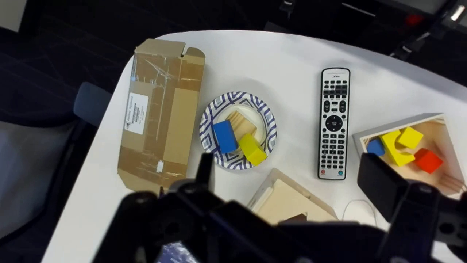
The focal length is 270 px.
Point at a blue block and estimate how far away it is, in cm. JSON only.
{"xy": [226, 137], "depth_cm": 50.7}
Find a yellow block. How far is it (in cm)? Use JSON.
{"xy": [253, 149], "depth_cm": 48.3}
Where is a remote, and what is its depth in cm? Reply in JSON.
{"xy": [334, 124], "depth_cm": 49.0}
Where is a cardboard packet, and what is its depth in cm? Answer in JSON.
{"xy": [161, 120], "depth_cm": 49.3}
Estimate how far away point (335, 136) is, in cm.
49.2
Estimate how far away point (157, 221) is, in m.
0.106
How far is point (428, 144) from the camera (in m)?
0.472
